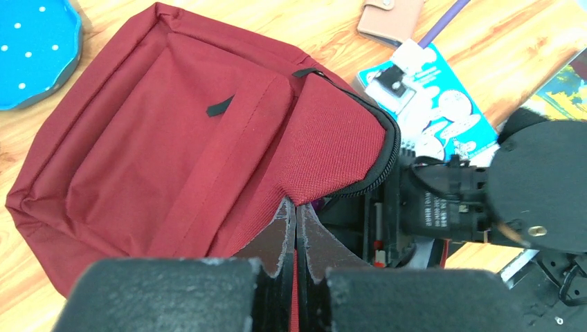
Of the pair point (171, 86) and point (227, 279), the one farther out is point (171, 86).
From where the picture was taken, point (147, 249) is about 32 cm away.
Measured from the camera, point (34, 212) is 31 cm away.
Point (354, 72) has a depth from the camera of 42 cm.
Comparing how far point (448, 26) and point (416, 177) are from the camera, the nearer is point (416, 177).
In the real scene, point (147, 249) and point (448, 26) are separated by 51 cm, point to point.
